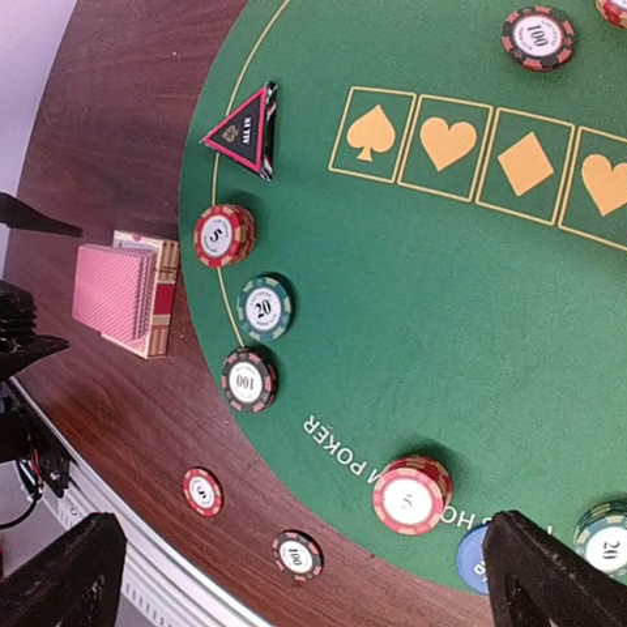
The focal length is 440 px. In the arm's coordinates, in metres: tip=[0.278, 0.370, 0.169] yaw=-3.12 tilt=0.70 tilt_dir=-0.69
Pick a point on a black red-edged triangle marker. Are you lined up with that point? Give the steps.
Black red-edged triangle marker: at (244, 129)
Going straight down, the gripper lands at: (459, 416)
Offset right in the picture ≈ -0.127 m
Offset up in the picture ≈ 0.180 m
Picture right, in the arm's axes = (cos(yaw), sin(yaw)) = (cos(-3.12), sin(-3.12)) = (-1.000, -0.022)
Picture up, in the arm's axes = (-sin(yaw), cos(yaw)) = (0.022, -1.000)
Move = offset right × picture right + offset up × picture up = -0.127 × (-1.000, -0.022) + 0.180 × (0.022, -1.000) = (0.131, -0.177) m
Target = tip + move = (0.278, 0.370) + (0.131, -0.177) = (0.409, 0.193) m
Distance to move = √(0.131² + (-0.177)²) = 0.220 m
Lined up (within 0.02 m)? 0.220 ≥ 0.02, so no
